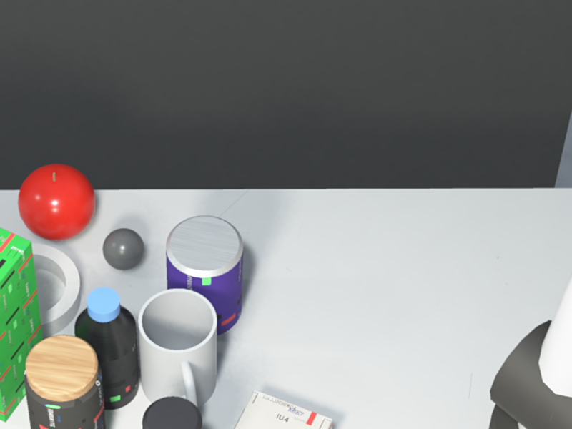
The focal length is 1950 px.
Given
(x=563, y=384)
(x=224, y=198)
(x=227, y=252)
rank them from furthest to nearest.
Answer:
(x=224, y=198), (x=227, y=252), (x=563, y=384)

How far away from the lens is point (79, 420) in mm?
1743

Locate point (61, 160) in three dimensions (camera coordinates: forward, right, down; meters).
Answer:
(2.395, -0.276, -0.066)

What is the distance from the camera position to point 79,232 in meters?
1.97

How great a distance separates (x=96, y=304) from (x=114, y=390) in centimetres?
11.0

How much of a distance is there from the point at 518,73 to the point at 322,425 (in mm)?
633

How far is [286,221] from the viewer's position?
2.02 meters

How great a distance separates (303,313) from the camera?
76.68 inches

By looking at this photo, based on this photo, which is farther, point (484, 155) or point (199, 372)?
point (484, 155)

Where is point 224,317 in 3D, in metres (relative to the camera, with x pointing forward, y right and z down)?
(1.903, -0.060, 0.100)

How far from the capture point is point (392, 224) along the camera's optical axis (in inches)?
79.53

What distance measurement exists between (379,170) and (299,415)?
0.65 m

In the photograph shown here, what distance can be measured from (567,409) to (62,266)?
0.53 m

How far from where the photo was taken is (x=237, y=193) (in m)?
2.04

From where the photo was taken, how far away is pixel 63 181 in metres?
1.95

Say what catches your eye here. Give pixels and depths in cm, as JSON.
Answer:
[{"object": "can", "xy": [208, 264], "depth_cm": 184.4}, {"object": "jar", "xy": [64, 385], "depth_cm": 171.1}]

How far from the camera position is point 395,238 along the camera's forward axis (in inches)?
79.11

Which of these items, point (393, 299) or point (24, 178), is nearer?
point (393, 299)
